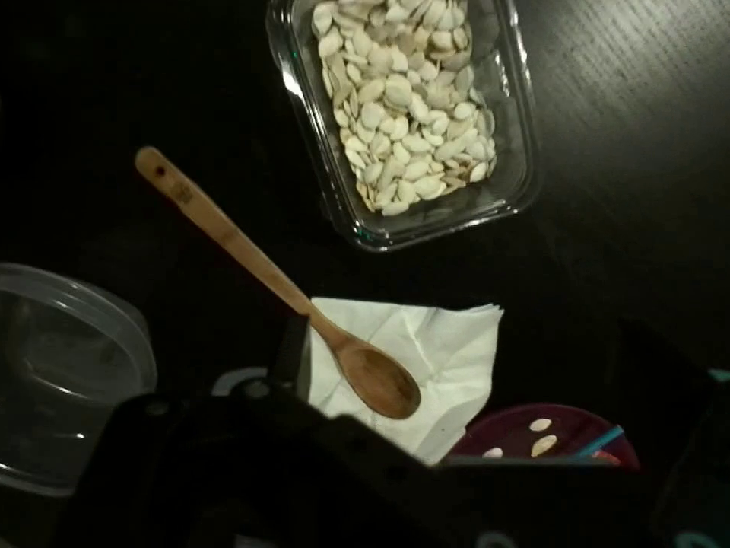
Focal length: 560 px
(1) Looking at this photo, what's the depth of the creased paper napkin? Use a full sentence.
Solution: From where the picture was taken, the creased paper napkin is about 18.0 inches away.
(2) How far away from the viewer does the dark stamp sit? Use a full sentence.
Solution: Looking through the camera, the dark stamp is about 16.5 inches away.
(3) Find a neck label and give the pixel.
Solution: I can't find the neck label in this picture.
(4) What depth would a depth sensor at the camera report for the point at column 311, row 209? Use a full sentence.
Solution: Measured from the camera, the point at column 311, row 209 is 16.9 inches away.
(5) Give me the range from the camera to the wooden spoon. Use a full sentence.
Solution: The wooden spoon sits 16.9 inches from the camera.
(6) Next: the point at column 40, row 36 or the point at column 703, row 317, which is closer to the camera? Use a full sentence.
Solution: Measured from the camera, the closer of the point at column 40, row 36 and the point at column 703, row 317 is the point at column 40, row 36.
